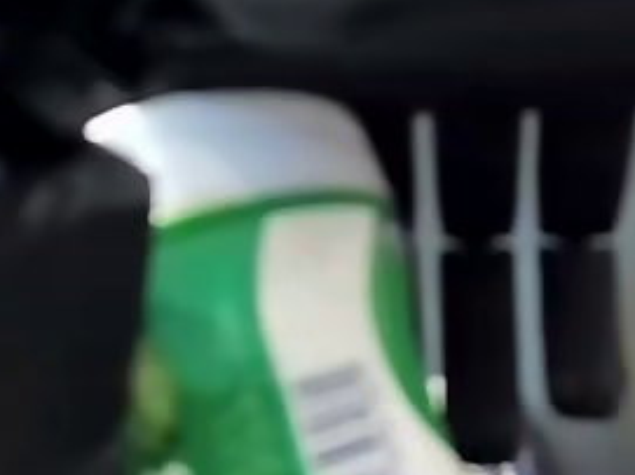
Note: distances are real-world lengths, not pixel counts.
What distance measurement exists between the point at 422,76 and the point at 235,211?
2.8cm

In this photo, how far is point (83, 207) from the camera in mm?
69

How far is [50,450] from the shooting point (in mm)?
75

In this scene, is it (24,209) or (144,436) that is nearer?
(24,209)

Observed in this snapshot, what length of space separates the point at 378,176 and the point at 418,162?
0.117 ft

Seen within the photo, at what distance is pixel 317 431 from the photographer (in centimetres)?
8.6

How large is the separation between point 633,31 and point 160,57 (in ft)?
0.15

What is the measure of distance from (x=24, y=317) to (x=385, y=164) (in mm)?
63

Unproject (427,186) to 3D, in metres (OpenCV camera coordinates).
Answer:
(0.020, -0.009, 0.127)

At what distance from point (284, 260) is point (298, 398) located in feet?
0.05

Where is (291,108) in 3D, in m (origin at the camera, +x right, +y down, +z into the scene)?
(-0.003, -0.016, 0.091)

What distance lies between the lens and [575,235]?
122 millimetres

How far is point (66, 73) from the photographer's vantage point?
71 mm

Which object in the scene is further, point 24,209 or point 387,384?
point 387,384

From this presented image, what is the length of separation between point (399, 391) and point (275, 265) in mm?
22

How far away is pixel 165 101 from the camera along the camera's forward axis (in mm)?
88

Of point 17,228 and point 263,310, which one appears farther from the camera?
point 263,310

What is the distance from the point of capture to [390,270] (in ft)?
0.31

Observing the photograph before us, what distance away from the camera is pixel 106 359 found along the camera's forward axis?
77 mm

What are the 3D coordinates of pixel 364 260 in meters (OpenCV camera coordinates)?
(0.006, 0.003, 0.091)

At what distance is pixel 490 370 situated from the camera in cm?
12.5
